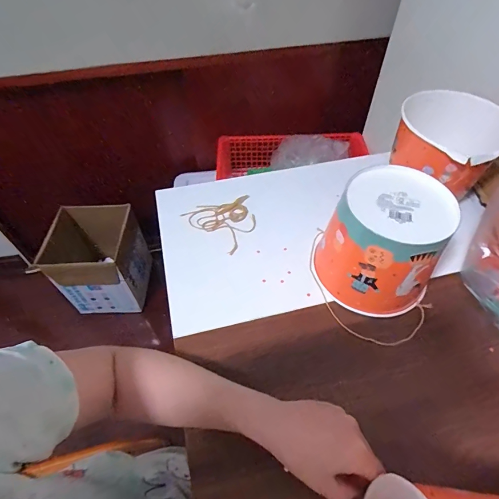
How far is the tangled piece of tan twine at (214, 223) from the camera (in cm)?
54.7
